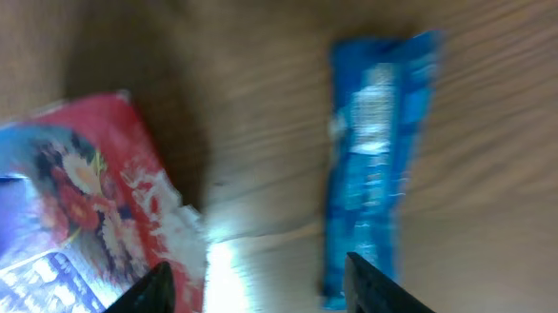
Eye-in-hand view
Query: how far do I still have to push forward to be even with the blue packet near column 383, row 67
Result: 4.1 inches
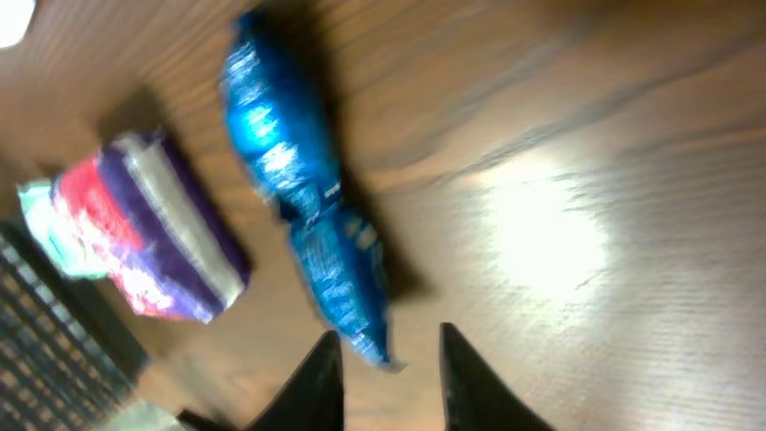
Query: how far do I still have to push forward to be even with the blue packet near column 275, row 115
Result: 3.6 inches
